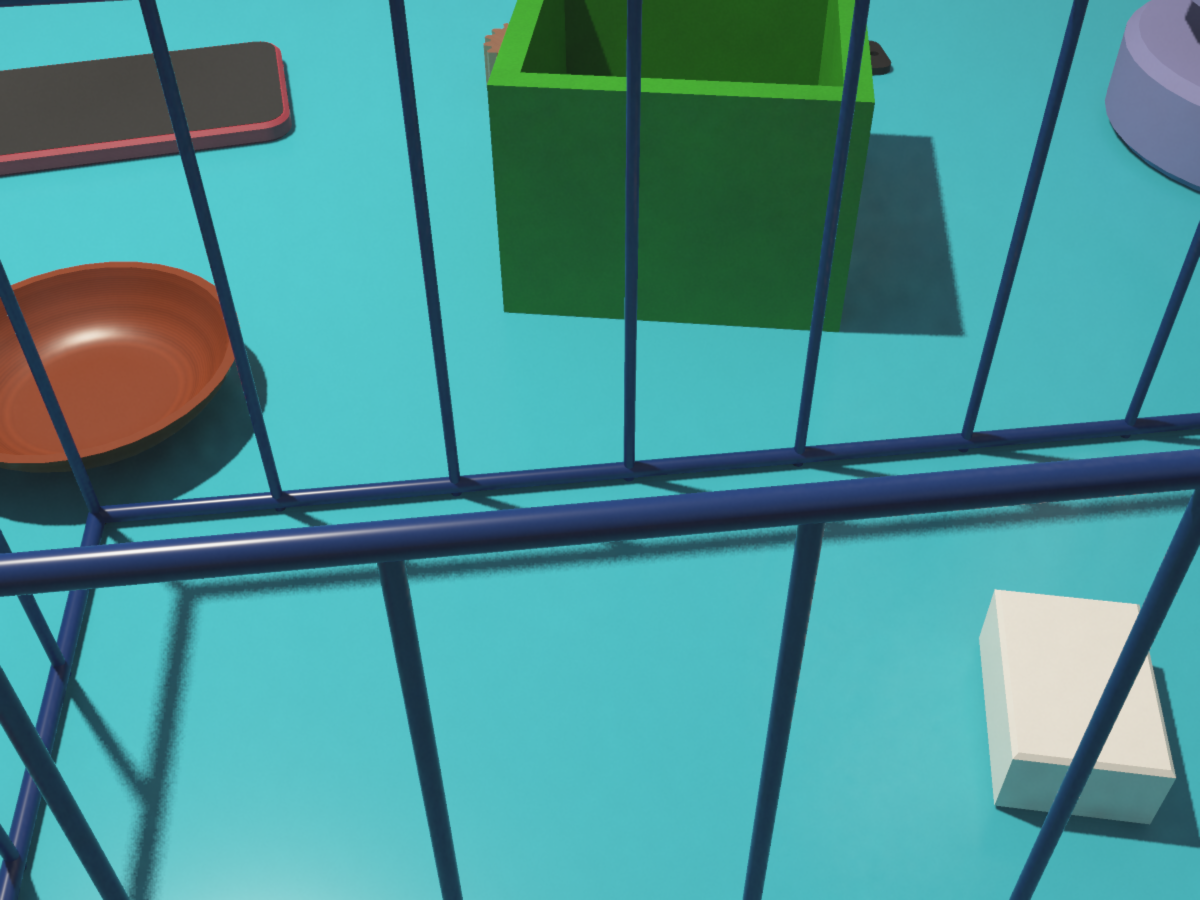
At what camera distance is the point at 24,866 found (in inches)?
10.22

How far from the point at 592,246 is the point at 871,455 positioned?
0.104 meters

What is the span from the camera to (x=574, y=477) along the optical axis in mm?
339

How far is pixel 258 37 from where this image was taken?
539 mm

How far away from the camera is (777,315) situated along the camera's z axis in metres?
0.388

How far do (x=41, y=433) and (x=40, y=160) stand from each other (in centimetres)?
15.2

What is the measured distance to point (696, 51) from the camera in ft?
1.438

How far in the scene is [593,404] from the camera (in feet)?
1.202

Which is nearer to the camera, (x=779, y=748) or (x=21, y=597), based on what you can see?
(x=779, y=748)

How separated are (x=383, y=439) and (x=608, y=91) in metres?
0.115

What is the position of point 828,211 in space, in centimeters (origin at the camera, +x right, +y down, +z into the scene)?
(5.3, -5.5, 29.1)

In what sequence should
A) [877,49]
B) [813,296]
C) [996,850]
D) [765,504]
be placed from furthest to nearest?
1. [877,49]
2. [813,296]
3. [996,850]
4. [765,504]

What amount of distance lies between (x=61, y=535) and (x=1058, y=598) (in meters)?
0.250

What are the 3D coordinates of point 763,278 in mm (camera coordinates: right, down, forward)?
(49, -52, 379)

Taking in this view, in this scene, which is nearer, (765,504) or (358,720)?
(765,504)

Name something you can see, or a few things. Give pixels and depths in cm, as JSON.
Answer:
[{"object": "block", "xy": [1056, 701], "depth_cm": 26.6}]

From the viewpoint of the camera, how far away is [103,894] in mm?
176

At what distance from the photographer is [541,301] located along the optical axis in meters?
0.394
